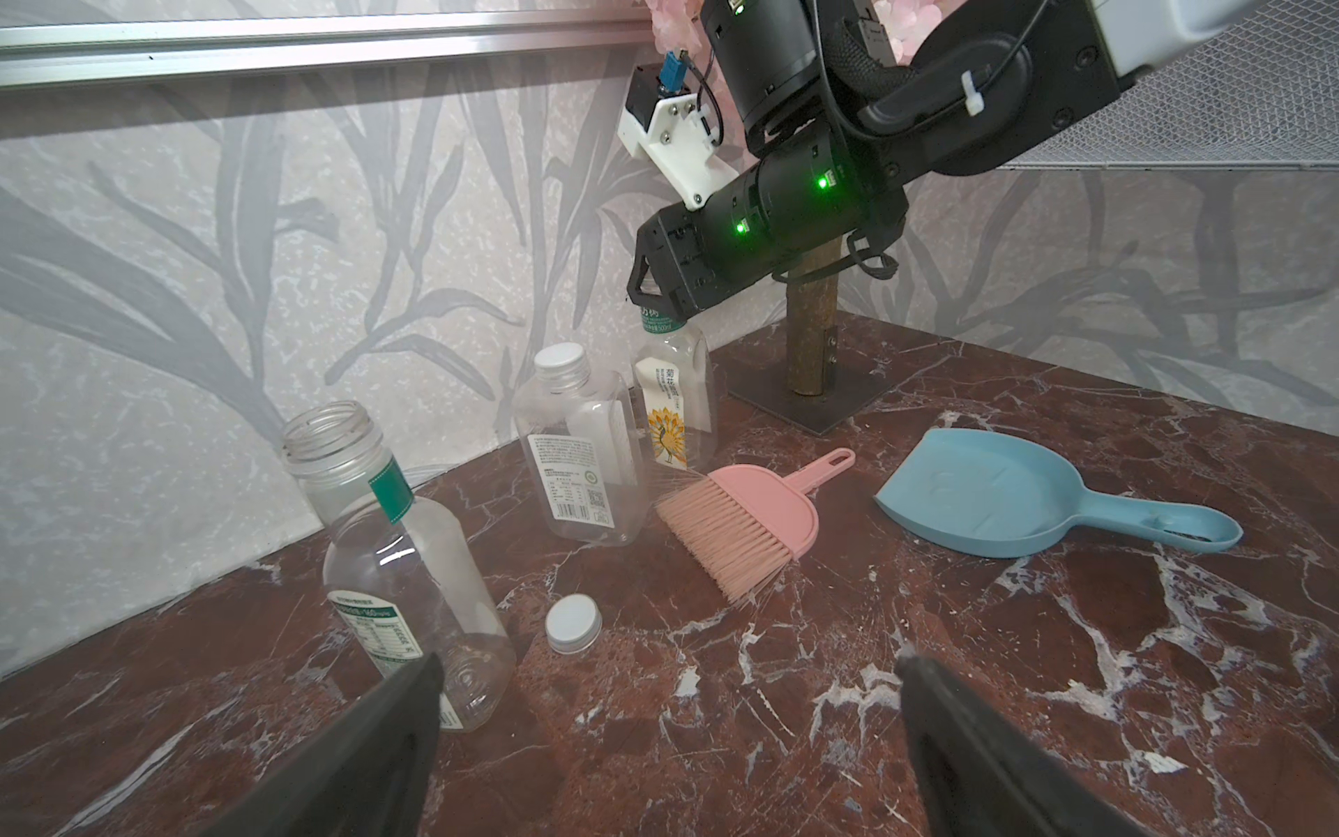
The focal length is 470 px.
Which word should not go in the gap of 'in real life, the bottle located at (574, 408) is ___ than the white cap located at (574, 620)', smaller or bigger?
smaller
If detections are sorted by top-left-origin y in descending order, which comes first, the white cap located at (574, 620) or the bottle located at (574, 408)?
the white cap
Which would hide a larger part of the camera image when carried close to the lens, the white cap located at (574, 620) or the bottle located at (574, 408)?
the bottle
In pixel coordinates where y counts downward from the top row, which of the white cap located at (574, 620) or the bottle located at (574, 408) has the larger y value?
the white cap
